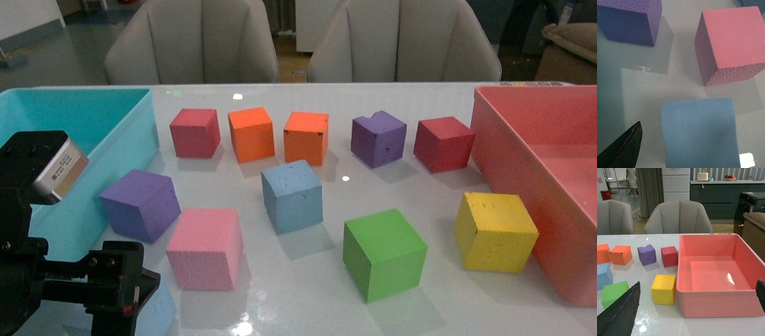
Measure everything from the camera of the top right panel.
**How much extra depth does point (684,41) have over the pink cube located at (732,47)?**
Around 7.2 centimetres

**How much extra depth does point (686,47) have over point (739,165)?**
Around 10.0 centimetres

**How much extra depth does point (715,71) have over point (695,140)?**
Around 2.9 centimetres

